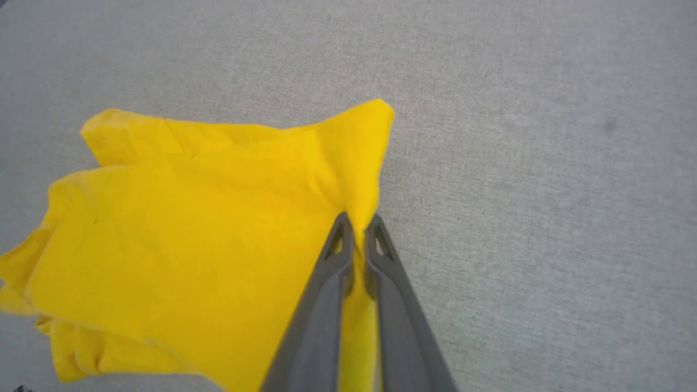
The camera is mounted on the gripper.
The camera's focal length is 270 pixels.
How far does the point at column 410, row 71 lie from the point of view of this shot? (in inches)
approx. 7.4 inches
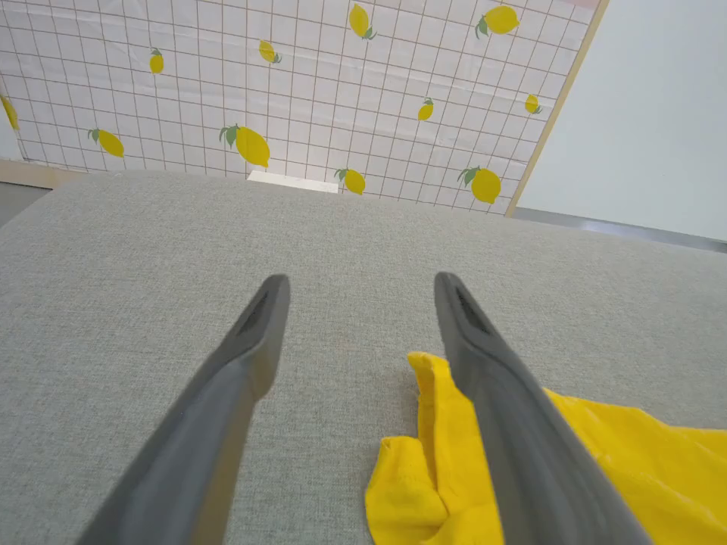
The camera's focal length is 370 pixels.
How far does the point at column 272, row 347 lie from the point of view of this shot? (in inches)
approx. 3.4 inches
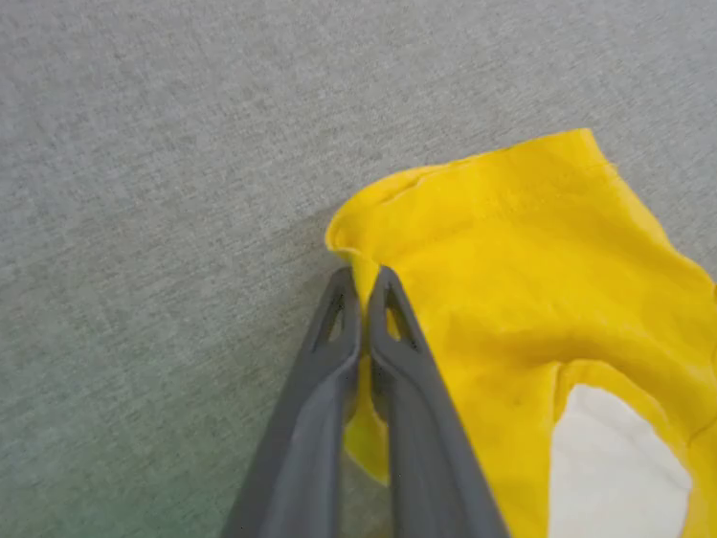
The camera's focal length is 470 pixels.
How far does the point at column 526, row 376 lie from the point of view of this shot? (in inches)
approx. 5.0 inches
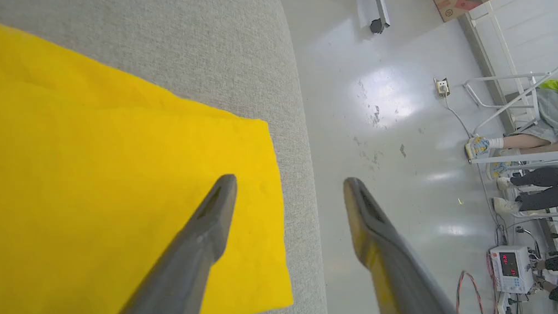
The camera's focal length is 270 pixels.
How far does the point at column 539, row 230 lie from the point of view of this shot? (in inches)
approx. 96.9 inches
